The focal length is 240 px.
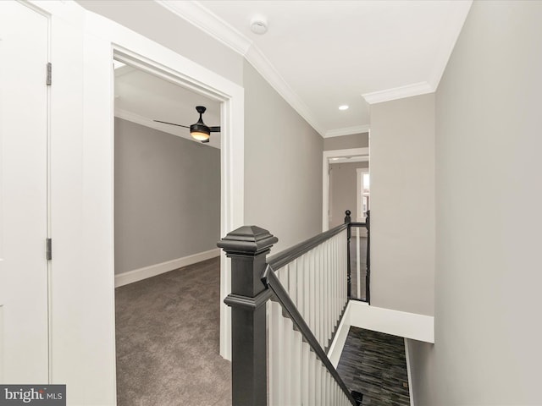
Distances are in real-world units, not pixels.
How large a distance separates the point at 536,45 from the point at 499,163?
483 millimetres

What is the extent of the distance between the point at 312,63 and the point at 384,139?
4.30ft

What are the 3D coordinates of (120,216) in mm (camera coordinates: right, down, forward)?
(-2087, 182, 3340)

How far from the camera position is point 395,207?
112 inches

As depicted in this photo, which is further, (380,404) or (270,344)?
(380,404)

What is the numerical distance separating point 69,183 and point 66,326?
0.63 meters

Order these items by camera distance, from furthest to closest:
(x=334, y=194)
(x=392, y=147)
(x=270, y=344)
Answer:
(x=334, y=194) → (x=392, y=147) → (x=270, y=344)

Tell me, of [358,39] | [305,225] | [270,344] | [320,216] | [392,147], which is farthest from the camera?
[320,216]

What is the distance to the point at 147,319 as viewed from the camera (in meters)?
2.37

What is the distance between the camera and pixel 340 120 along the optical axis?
3816 millimetres

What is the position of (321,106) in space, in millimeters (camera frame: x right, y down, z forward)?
(684, -1316, 3264)

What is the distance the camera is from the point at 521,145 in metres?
0.94

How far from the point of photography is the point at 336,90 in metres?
2.79

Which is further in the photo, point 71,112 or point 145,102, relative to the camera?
point 145,102

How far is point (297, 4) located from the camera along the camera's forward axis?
1547 millimetres

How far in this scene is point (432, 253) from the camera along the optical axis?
263 cm

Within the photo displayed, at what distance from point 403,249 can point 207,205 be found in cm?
360

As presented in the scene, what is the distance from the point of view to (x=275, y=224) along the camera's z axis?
260 cm

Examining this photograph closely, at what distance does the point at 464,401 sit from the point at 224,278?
5.75ft

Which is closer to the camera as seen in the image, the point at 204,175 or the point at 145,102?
the point at 145,102

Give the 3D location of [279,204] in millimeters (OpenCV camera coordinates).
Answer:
(100, 14, 2701)

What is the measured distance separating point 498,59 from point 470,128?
0.46 meters

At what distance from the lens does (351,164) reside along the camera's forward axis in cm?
851
